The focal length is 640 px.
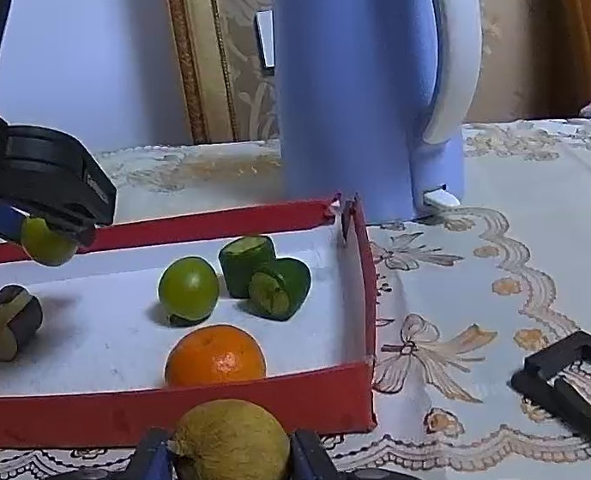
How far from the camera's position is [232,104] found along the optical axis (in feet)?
3.296

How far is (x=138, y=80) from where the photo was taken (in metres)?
1.057

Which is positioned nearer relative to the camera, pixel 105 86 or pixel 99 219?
pixel 99 219

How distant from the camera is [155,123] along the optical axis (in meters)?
1.085

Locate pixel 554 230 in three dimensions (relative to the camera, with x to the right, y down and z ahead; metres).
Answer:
(0.183, -0.009, 0.426)

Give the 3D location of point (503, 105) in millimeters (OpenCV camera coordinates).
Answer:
(375, -244, 1097)

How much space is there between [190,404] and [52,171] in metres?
0.108

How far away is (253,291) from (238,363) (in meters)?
0.087

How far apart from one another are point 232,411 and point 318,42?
1.165 feet

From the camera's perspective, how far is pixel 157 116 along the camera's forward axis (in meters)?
1.081

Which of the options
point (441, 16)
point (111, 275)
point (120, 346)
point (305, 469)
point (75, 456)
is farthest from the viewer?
point (111, 275)

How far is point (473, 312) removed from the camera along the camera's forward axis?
339 mm

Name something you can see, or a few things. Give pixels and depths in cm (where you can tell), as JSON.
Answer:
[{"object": "tangerine", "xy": [216, 357], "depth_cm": 27.2}, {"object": "small yellow-green ball", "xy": [49, 241]}, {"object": "dark cut chunk", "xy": [6, 322], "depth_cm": 33.0}, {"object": "whole green citrus", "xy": [188, 284], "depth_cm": 35.1}]

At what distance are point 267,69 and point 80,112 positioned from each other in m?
0.338

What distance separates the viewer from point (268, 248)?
371mm

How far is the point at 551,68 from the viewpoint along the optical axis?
3.552 ft

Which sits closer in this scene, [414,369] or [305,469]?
[305,469]

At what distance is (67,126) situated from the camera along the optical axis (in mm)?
1063
